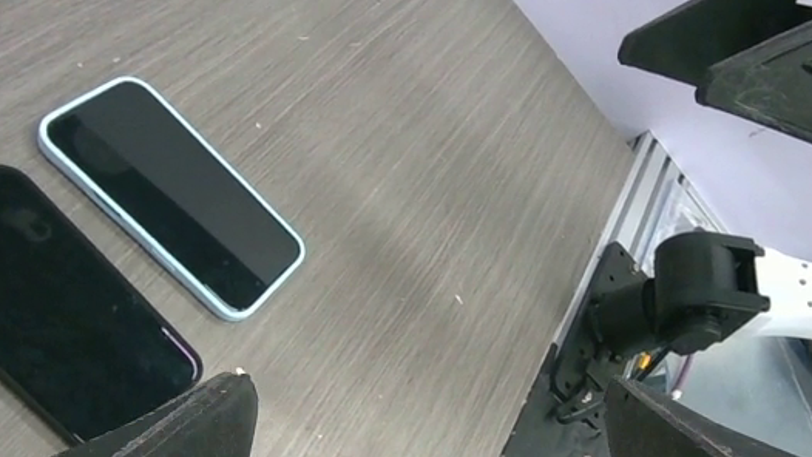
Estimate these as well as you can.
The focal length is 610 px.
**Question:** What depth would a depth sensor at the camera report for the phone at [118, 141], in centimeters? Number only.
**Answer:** 34.2

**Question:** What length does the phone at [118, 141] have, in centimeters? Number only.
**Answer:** 15.3

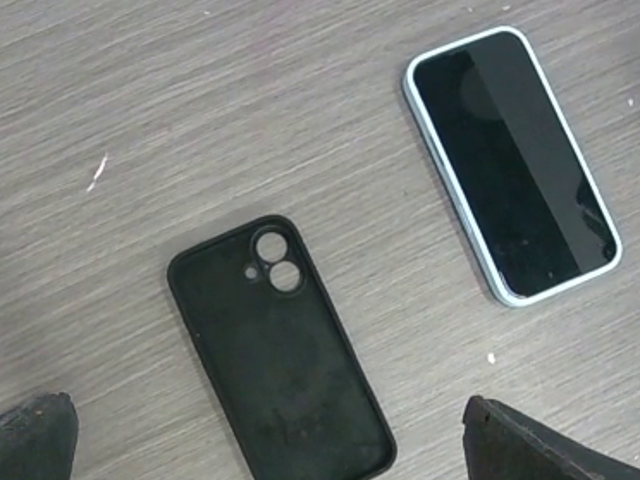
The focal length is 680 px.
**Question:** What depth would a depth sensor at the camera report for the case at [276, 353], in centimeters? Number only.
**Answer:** 36.4

